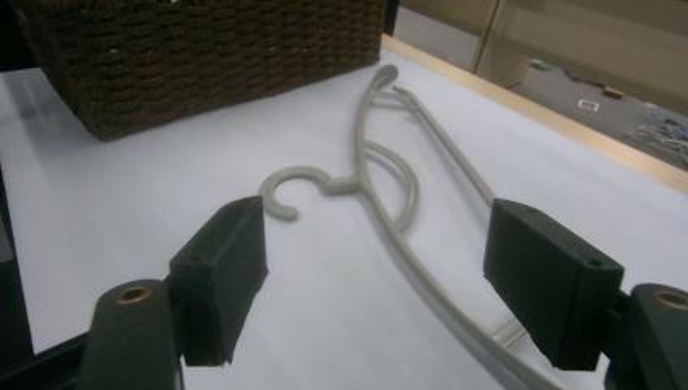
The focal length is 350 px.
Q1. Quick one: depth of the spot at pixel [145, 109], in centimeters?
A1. about 34.0cm

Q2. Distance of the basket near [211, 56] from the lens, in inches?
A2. about 14.0in

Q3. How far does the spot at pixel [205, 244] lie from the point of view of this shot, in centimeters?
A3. about 7.4cm

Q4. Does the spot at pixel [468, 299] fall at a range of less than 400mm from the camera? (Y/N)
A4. Y

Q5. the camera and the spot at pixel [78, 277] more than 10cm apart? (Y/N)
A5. Y

